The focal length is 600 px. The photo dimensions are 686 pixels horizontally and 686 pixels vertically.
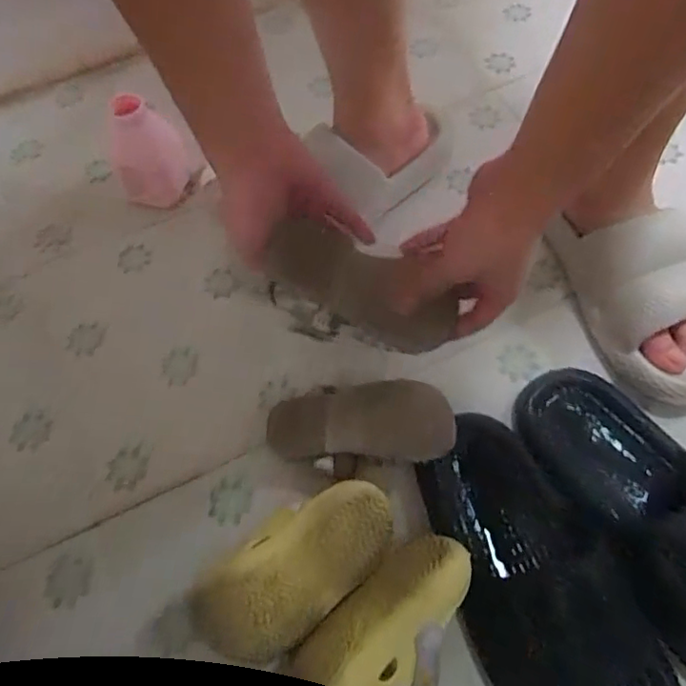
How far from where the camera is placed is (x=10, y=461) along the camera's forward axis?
560 mm

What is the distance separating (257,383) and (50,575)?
0.787 ft

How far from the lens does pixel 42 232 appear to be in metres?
0.67

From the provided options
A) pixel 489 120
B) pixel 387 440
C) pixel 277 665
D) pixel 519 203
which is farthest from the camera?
pixel 489 120

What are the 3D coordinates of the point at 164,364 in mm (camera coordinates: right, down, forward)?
(-176, 21, 592)

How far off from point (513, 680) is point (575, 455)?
0.609ft

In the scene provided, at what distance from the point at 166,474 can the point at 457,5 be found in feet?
2.34

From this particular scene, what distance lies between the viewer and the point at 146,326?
0.61 meters

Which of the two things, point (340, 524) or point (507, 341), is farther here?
point (507, 341)

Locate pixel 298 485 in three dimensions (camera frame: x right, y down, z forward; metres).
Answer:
(-0.039, 0.124, 0.523)

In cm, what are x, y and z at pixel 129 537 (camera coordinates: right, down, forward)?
(-18.3, 16.7, 51.5)

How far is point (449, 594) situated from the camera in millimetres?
421

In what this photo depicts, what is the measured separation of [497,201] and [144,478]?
38.0 centimetres

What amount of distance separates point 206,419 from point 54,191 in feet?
1.09

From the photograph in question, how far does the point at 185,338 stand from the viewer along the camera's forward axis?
0.61 meters

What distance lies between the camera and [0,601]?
0.50 m

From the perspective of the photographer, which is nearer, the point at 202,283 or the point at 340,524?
the point at 340,524

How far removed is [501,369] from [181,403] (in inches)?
12.20

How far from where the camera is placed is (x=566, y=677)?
1.472ft

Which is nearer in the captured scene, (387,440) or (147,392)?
(387,440)

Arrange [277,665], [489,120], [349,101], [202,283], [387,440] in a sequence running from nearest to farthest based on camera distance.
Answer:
1. [277,665]
2. [387,440]
3. [349,101]
4. [202,283]
5. [489,120]

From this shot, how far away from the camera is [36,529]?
1.741ft

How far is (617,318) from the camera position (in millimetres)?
557
